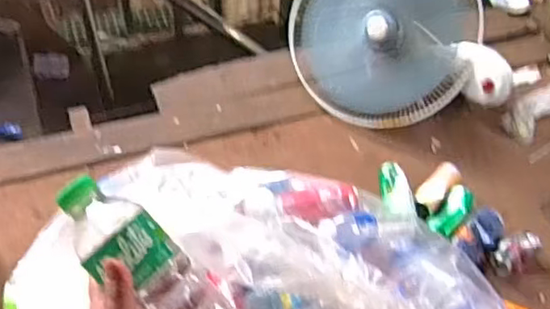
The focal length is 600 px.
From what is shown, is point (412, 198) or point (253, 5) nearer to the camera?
point (412, 198)

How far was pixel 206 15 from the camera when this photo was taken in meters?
2.59

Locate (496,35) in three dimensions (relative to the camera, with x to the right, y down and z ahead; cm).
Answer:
(59.0, -31.7, 166.4)

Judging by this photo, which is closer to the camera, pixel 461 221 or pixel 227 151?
pixel 461 221

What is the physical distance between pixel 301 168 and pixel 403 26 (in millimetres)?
400

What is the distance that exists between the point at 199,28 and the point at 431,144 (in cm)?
146.6

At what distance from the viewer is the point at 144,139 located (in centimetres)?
139.4

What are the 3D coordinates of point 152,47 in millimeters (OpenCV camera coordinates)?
(-563, -488, 2762)

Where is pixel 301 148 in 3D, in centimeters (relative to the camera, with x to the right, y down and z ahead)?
(6.1, -1.2, 142.4)

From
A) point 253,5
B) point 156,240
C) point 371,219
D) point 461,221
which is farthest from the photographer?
point 253,5

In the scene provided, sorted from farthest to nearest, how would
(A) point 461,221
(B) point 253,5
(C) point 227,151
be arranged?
(B) point 253,5 > (C) point 227,151 > (A) point 461,221

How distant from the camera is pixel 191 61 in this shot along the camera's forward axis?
2769 millimetres

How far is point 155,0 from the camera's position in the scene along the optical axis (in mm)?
2666

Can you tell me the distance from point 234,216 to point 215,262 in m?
0.08

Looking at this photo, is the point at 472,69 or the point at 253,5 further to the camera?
the point at 253,5

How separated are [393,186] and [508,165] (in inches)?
13.25

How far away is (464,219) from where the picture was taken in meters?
1.27

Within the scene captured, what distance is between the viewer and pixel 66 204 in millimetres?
438

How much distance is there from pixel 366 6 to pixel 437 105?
0.29 m

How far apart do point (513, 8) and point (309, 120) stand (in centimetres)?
74.3

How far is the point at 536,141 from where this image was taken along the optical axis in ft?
4.78

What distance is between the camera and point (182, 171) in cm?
107.7

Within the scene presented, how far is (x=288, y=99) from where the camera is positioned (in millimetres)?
1489
